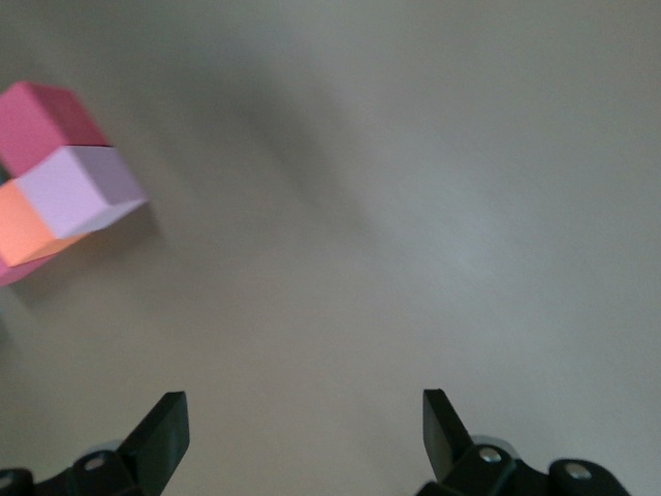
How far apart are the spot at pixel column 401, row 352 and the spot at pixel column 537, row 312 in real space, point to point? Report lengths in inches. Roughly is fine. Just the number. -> 6
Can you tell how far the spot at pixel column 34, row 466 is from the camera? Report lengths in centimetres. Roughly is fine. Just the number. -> 48
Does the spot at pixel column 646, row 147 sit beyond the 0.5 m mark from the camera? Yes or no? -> No
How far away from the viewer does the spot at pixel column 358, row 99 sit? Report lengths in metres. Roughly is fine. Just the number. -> 0.37
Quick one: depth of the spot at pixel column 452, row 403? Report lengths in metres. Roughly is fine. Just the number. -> 0.43
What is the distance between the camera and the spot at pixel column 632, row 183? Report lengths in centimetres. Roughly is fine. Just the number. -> 37
